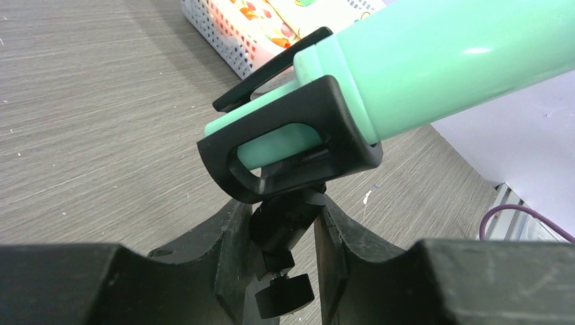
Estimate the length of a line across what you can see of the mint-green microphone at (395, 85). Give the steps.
Actual span: about 3.0 cm
Opposite edges: (370, 16), (412, 128)
Apparent span = sqrt((412 - 370)^2 + (128 - 16)^2) = 120 px
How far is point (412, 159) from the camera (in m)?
0.488
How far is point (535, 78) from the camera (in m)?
0.064
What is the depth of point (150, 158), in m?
0.301
